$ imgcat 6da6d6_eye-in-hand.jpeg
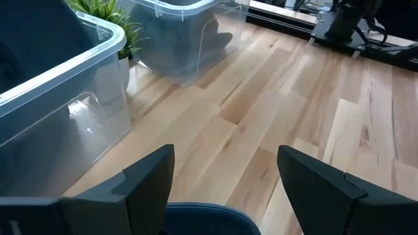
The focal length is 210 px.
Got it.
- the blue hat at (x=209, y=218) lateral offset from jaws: 1.1 centimetres left.
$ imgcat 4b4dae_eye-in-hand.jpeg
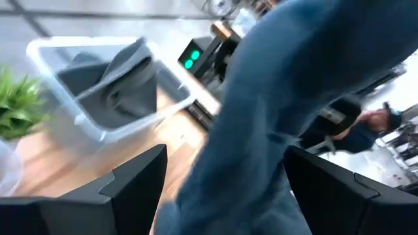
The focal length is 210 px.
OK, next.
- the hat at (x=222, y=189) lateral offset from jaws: 0.5 centimetres left.
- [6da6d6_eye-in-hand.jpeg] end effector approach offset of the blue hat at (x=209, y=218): 5.9 centimetres.
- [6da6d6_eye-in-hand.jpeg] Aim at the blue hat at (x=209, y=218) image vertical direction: Down.
